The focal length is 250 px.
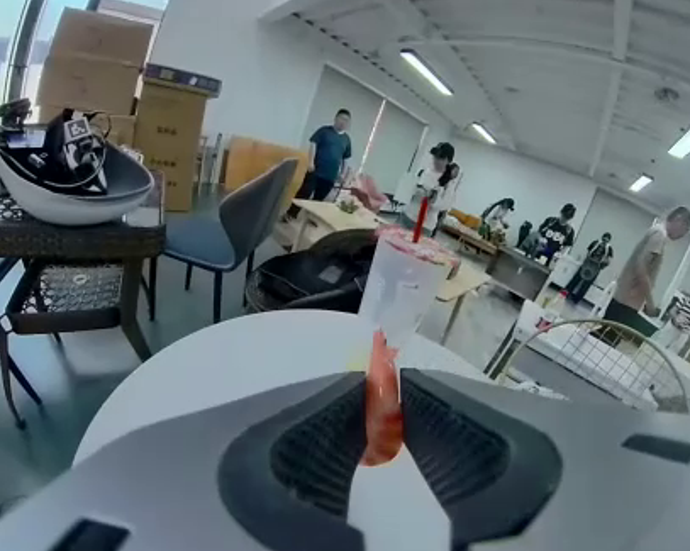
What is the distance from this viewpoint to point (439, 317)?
7.524 ft

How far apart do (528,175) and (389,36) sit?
3704mm

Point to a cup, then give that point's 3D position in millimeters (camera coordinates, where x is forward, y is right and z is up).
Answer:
(399, 287), at (229, 49, -11)

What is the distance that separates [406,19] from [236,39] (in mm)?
2174

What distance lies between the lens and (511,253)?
9.438 ft

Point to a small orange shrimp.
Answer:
(382, 399)

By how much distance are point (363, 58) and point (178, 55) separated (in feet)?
9.494

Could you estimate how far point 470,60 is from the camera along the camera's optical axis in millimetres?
2222

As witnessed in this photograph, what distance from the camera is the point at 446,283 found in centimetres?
125.6

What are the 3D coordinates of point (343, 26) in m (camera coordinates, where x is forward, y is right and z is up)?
(2.470, -0.127, 3.291)

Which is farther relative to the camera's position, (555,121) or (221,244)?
(555,121)

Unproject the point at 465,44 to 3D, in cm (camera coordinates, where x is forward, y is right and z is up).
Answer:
(177.5, 117.2, 232.5)

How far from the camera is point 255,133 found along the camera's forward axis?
10.653 ft

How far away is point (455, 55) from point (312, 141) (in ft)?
6.968

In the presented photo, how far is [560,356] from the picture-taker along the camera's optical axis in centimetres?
77.8

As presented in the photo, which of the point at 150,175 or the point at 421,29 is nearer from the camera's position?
the point at 150,175

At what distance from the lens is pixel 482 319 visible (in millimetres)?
2538

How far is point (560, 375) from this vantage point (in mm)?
784

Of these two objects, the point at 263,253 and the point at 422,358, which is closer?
the point at 422,358
